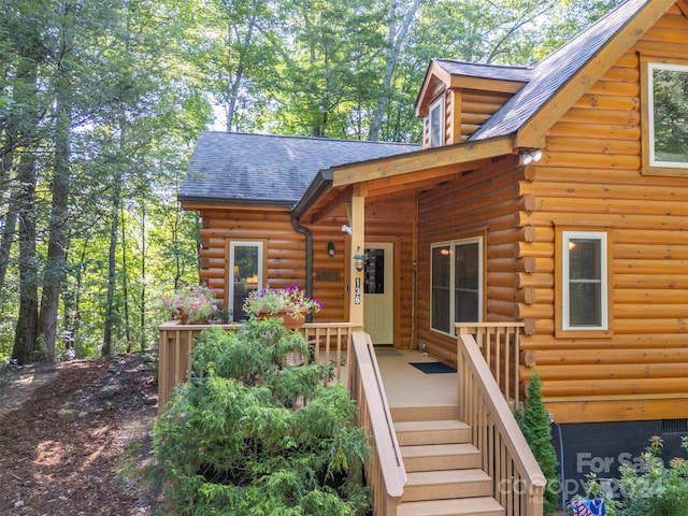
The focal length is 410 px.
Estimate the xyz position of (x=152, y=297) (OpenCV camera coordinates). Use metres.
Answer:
(-7.21, 1.47, 15.41)

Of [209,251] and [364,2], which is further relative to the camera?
[364,2]

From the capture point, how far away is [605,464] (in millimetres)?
4879

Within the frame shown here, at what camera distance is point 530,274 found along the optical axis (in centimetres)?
488

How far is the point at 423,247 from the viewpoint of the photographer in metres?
7.96

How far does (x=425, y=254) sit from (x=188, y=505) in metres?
5.82

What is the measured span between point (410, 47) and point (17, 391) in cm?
1753

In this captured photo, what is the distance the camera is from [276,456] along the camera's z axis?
11.1ft

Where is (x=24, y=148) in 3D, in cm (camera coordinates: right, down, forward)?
(-558, -190, 716)

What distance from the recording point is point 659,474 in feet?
12.6

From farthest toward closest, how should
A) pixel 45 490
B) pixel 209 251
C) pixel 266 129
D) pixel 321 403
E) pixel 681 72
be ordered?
pixel 266 129 > pixel 209 251 > pixel 681 72 > pixel 45 490 > pixel 321 403

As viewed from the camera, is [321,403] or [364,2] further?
[364,2]

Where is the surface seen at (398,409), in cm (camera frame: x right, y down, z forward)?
(60, 167, 454)

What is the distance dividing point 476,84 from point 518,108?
1331 mm

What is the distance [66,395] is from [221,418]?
19.3 ft

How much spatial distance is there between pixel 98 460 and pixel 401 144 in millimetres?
9853

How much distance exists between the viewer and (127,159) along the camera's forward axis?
25.3 feet

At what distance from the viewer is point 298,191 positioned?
8.12 m

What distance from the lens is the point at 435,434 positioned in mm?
4367

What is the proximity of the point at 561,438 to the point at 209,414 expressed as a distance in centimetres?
407

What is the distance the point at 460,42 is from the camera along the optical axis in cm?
1736

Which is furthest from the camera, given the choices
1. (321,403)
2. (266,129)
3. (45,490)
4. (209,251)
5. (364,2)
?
(266,129)

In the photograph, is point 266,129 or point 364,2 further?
point 266,129
